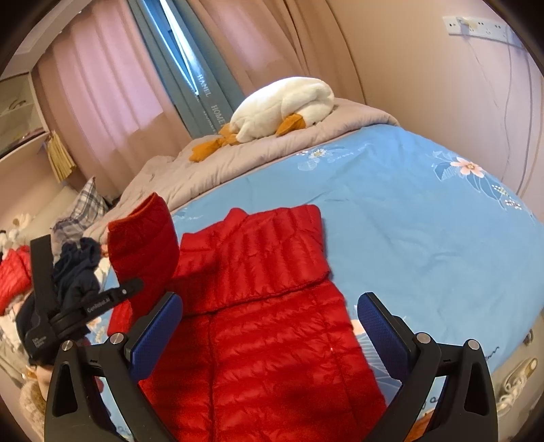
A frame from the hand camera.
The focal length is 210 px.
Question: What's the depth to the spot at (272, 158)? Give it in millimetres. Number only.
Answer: 739

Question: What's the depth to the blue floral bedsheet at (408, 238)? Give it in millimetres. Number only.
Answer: 295

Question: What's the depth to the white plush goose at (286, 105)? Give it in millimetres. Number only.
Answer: 713

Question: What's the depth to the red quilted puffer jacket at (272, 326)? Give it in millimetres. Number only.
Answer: 260

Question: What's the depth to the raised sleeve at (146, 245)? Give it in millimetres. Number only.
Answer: 236

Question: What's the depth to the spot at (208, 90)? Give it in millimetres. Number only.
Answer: 1120

